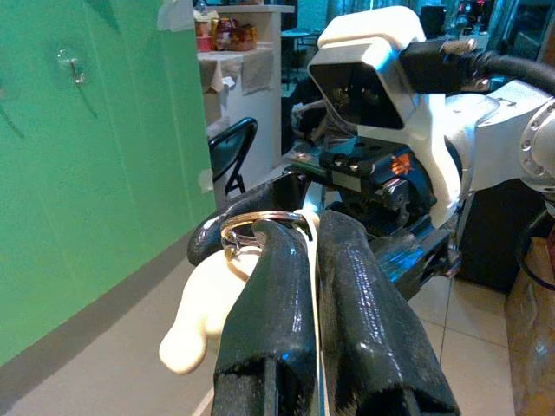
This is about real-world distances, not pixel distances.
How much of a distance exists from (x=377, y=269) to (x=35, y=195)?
1.488 ft

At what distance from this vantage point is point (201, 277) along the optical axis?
4.71 inches

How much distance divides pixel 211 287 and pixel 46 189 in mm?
396

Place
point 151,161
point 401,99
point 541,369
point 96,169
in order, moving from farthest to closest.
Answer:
point 541,369
point 151,161
point 96,169
point 401,99

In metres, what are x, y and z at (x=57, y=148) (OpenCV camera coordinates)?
(-0.265, -0.069, 0.418)

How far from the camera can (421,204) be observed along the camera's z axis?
0.17 meters

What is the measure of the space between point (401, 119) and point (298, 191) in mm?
69

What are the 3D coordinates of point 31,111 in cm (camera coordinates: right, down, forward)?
(-27.3, -10.4, 38.4)

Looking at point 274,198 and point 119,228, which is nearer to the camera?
point 274,198

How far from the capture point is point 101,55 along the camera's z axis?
444 mm

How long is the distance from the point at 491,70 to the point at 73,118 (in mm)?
451

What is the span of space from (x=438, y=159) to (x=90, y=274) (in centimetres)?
48.9

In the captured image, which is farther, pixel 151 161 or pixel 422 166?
pixel 151 161

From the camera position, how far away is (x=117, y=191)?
0.51 meters

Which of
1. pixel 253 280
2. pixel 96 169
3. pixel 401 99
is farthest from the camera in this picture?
pixel 96 169

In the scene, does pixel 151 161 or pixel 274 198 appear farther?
pixel 151 161

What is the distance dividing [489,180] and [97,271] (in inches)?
19.62

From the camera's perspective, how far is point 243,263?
0.12 metres

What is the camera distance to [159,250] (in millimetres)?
623

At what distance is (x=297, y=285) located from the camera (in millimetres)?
68

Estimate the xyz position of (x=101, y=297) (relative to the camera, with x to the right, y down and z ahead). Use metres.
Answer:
(-0.278, 0.143, 0.547)

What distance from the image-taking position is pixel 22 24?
1.188 feet

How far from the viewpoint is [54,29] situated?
388 millimetres
